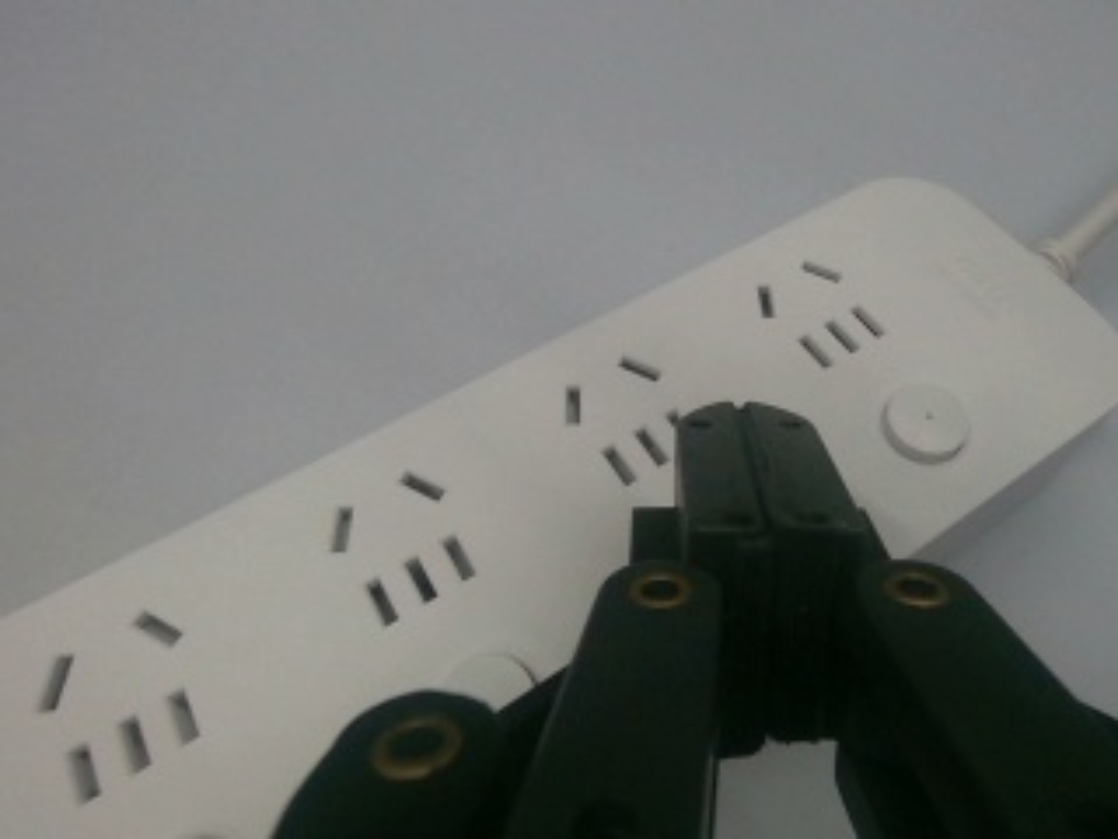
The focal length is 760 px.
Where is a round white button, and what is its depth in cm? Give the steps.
Position in the image: (927, 421)
Edges: (885, 424), (969, 424)
Size in the image = 969 - 885 = 84 px
Actual size ~ 1.4 cm
Distance from the camera = focal length * actual size / size in the image = 760 * 1.4 / 84 = 12.7 cm
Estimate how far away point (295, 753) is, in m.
0.102
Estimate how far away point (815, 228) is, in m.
0.152
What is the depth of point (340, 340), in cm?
17.5
